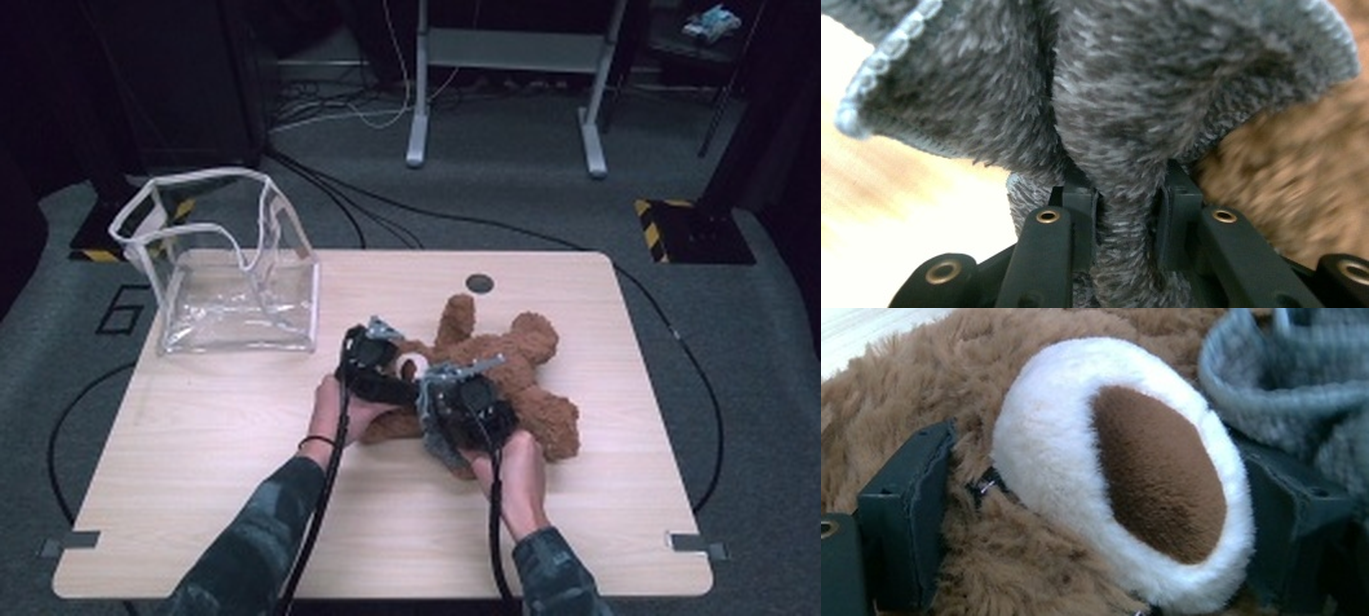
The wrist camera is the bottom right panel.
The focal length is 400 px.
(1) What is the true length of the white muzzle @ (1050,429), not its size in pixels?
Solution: Around 0.060 m.
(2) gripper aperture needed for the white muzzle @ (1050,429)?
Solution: Around 0.040 m.
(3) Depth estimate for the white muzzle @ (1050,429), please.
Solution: Around 0.081 m.
